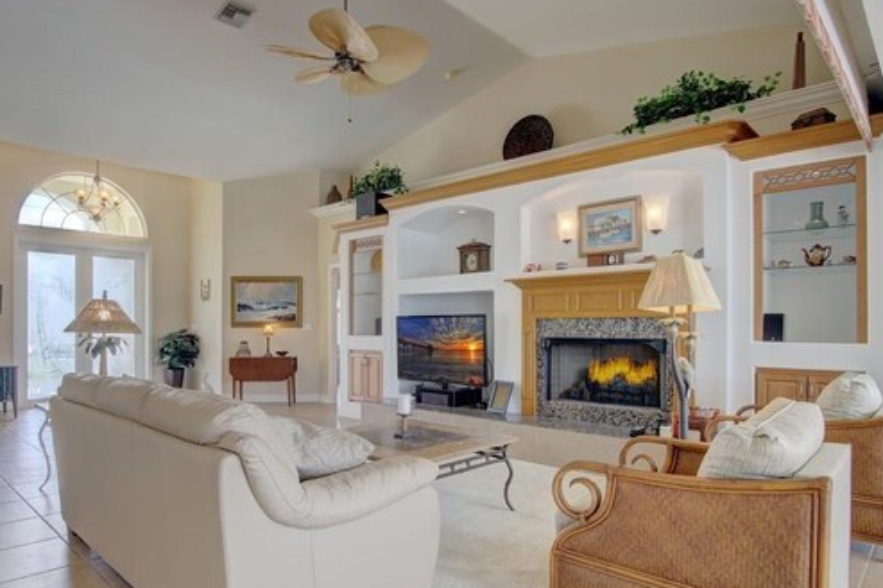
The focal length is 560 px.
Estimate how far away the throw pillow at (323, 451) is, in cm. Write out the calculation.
Endpoints: (281, 428), (374, 448)
Real span ≈ 35.8 cm
Apparent span = √((374 − 281)² + (448 − 428)²) = 95 px
Depth = focal length × real span / apparent span = 560 × 35.8 / 95 = 211.0 cm
